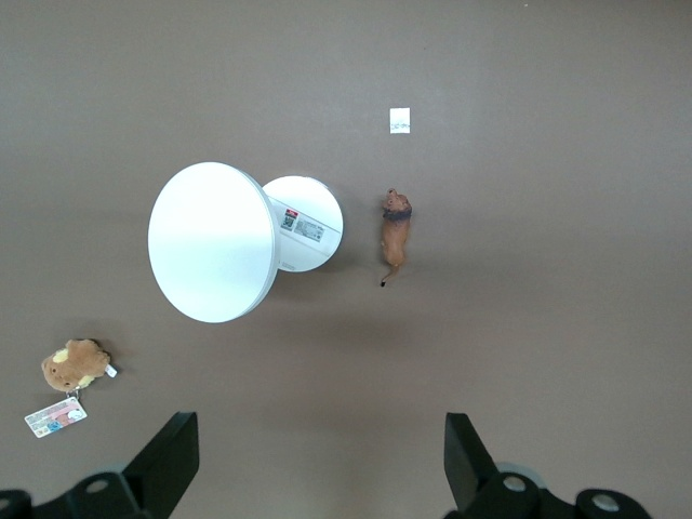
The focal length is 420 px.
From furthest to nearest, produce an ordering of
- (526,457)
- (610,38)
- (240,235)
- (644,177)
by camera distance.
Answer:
(526,457), (644,177), (610,38), (240,235)

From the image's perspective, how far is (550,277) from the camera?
1.810 feet

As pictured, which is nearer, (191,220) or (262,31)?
(191,220)

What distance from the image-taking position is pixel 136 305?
1.865 ft

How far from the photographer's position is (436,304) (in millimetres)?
561

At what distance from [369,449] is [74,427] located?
43.3cm

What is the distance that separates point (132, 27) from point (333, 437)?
59.4cm

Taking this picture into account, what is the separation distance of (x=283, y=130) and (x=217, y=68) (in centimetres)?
10.7

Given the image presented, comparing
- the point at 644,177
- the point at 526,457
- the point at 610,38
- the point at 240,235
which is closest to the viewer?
the point at 240,235

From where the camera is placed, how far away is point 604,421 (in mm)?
592

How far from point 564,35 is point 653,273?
0.324 meters

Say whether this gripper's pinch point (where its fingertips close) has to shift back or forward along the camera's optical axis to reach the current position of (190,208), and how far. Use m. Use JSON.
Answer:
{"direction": "forward", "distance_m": 0.138}

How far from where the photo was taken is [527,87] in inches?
19.84

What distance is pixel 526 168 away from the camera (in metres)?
0.524

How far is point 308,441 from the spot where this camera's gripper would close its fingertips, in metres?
0.486

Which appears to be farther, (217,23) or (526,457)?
(526,457)

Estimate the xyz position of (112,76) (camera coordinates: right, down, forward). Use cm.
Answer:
(-29.0, -23.0, 50.9)

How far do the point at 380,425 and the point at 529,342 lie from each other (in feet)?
0.784

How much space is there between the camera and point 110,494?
10.0 centimetres

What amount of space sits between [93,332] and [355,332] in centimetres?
36.3

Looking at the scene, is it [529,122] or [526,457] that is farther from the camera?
[526,457]

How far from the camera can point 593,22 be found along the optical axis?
488 millimetres

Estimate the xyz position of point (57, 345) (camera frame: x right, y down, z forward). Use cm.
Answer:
(-40.9, 11.4, 58.3)

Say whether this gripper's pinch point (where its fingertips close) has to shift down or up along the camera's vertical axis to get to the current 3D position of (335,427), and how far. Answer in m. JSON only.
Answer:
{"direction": "down", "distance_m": 0.173}

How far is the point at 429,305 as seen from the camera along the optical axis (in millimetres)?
562

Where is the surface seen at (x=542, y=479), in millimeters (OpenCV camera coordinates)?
(284, 318, 612)

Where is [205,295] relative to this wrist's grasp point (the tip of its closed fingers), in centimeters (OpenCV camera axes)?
(-9.4, -3.9, 14.1)
